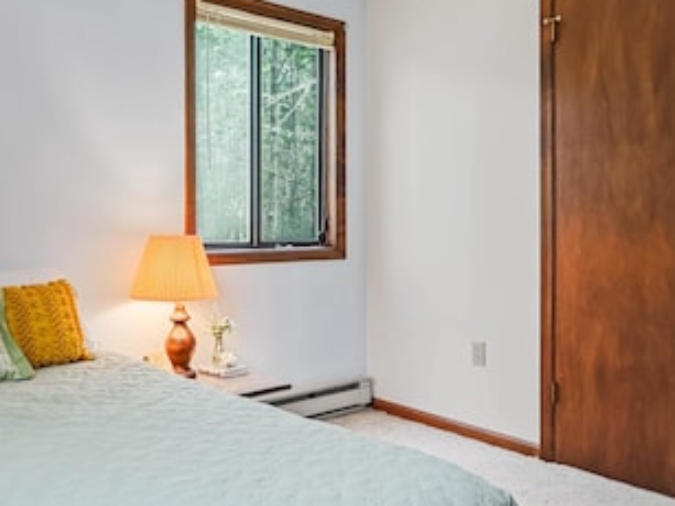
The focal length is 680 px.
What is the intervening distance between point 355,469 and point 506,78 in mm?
2417

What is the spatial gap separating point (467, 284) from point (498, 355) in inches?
14.5

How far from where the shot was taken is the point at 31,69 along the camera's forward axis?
8.57 feet

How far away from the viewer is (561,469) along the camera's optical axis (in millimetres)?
3055

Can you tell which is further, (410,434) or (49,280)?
(410,434)

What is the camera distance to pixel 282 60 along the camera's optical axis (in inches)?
143

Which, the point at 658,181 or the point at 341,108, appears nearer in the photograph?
the point at 658,181

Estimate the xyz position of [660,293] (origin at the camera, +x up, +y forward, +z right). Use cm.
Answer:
(-15, 279, 125)

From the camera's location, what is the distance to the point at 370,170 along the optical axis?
12.8 feet

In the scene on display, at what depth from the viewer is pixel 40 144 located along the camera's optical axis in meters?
2.64

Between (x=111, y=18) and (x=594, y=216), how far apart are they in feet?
7.28

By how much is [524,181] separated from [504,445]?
1239 mm

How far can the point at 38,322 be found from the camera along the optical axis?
7.23 ft

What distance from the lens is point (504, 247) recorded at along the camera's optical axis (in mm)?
3315

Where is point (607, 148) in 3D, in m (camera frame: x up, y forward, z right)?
(0.43, 2.91, 1.10)

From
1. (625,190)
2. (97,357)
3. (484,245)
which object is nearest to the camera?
(97,357)

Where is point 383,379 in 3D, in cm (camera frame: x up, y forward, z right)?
(-71, 393, 25)

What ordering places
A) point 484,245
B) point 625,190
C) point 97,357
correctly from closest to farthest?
1. point 97,357
2. point 625,190
3. point 484,245

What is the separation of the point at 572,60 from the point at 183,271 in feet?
6.17

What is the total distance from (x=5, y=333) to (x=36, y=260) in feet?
2.00

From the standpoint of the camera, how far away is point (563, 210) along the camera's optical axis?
3066 mm

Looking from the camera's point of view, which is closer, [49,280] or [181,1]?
[49,280]

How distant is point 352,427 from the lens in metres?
3.57
